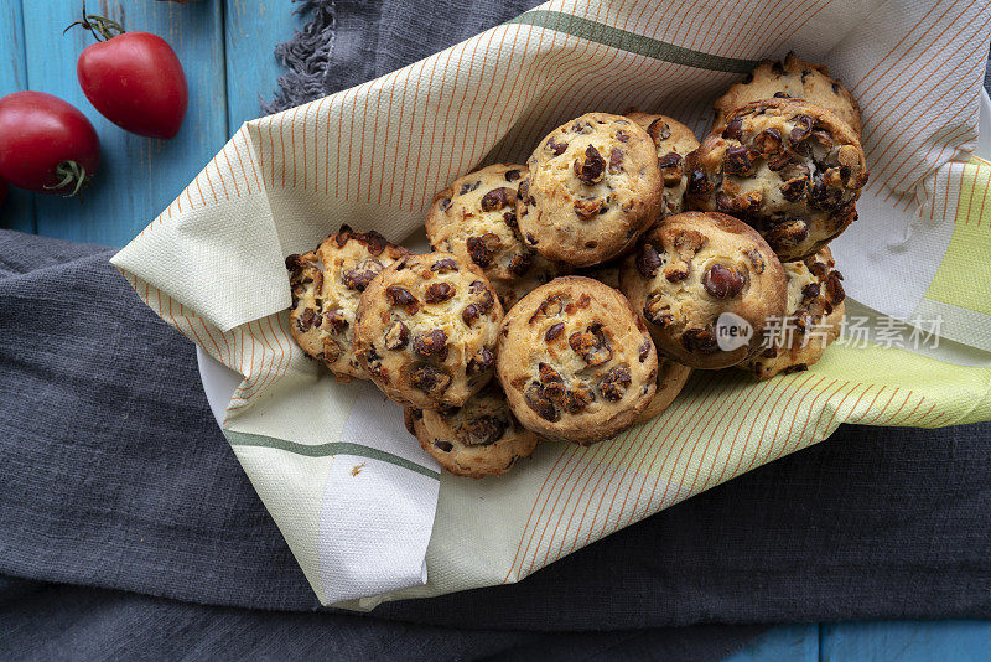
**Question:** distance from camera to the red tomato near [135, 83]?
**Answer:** 35.4 cm

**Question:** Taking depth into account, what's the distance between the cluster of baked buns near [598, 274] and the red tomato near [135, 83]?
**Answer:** 20.5 cm

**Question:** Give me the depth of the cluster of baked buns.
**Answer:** 29.4 cm

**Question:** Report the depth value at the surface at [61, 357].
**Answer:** 35.7 cm

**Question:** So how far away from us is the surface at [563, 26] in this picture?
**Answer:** 29.2 cm

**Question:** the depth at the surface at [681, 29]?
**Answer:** 30.3 cm

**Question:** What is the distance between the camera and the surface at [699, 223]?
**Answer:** 27.2 cm

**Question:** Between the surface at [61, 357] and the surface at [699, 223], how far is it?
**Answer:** 25.8 cm

